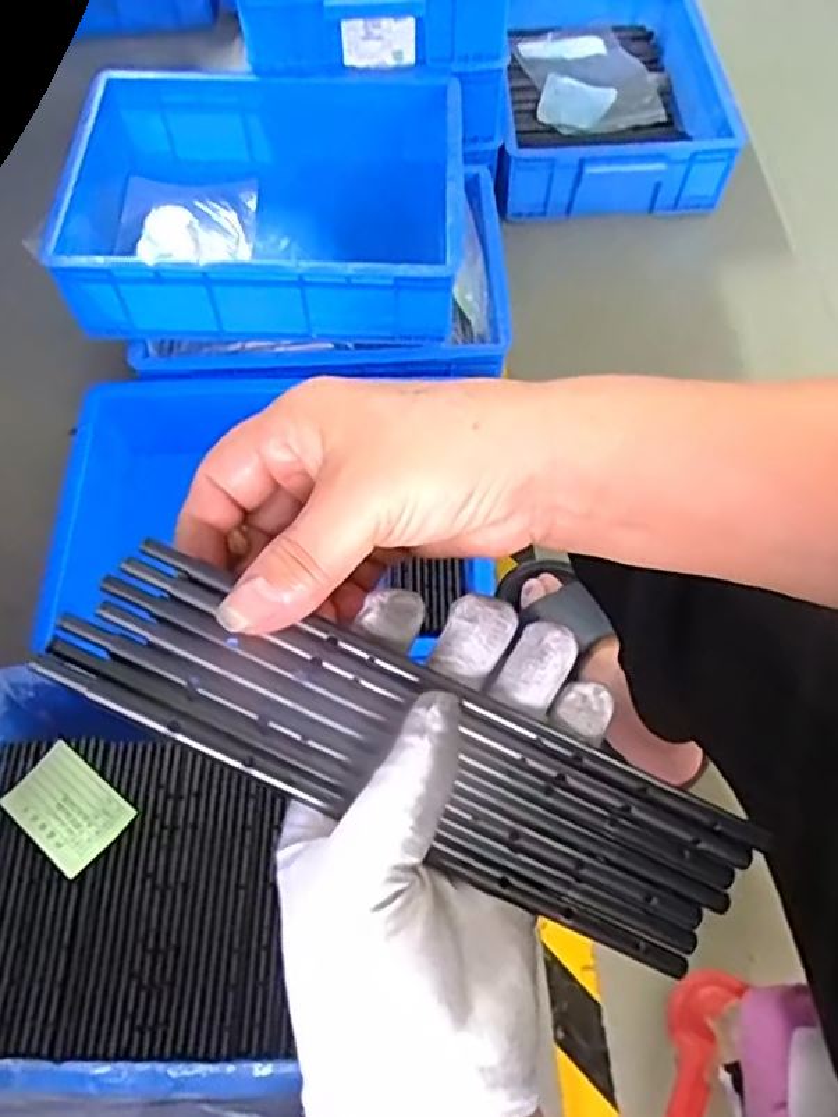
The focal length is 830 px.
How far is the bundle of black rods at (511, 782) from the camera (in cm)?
25.9
